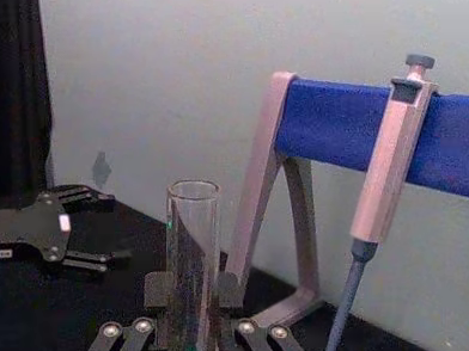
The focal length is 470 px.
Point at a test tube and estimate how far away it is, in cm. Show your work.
Location: (192, 199)
Endpoints: (170, 281), (215, 281)
Apparent size = 215 − 170 = 45 px
Actual size ≈ 1.4 cm
Depth = focal length × actual size ÷ apparent size = 470 × 1.4 ÷ 45 = 14.6 cm
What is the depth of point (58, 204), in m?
0.449
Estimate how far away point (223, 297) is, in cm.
14.6
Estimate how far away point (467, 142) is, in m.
0.315
